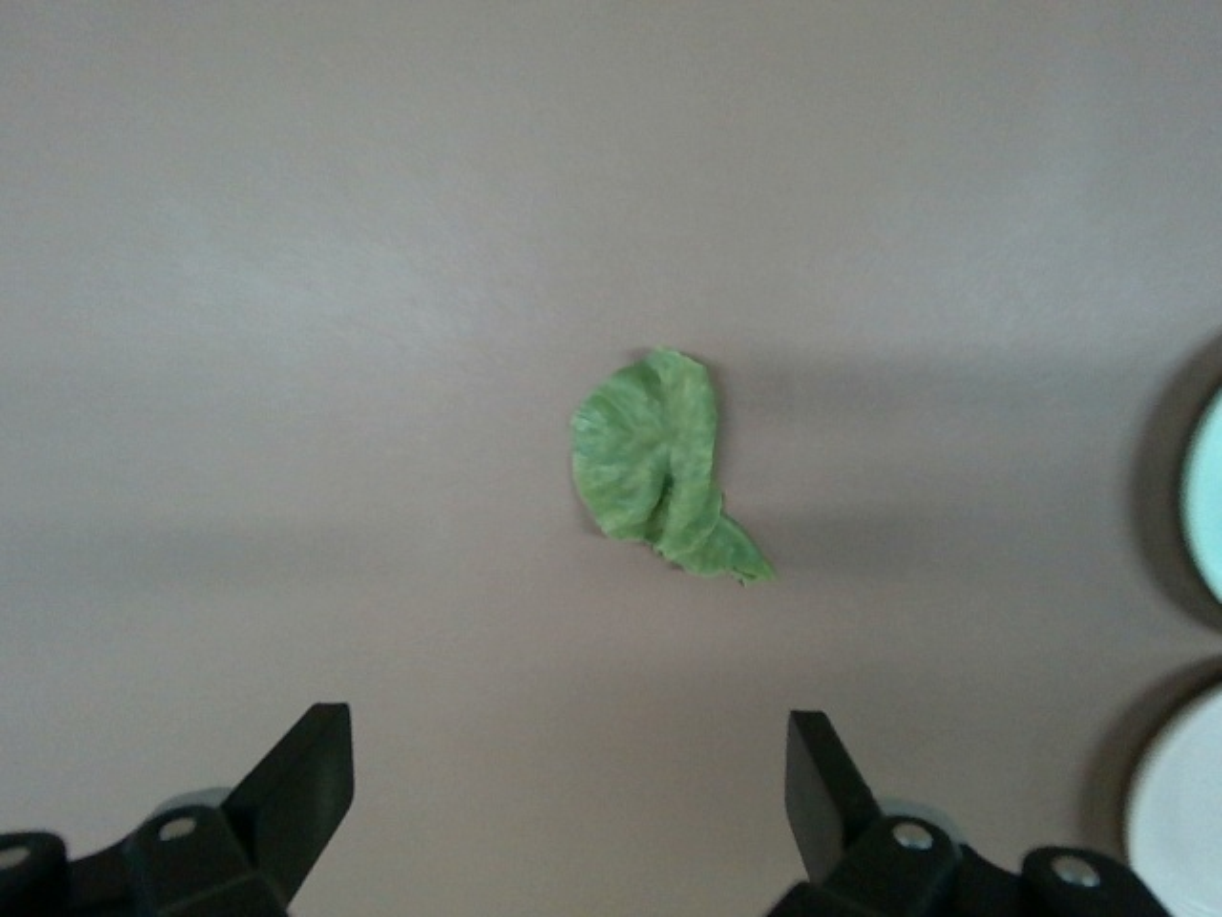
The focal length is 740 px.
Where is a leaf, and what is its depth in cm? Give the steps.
Location: (646, 425)
Opposite edges: (622, 369), (689, 570)
Size in pixels = √((689 - 622)² + (570 - 369)²) = 212 px
True size ≈ 11.5 cm
Depth = focal length · true size / size in pixels = 740 · 11.5 / 212 = 40.1 cm
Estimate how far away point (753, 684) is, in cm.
43.0
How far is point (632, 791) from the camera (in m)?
0.440
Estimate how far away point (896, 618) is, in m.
0.424
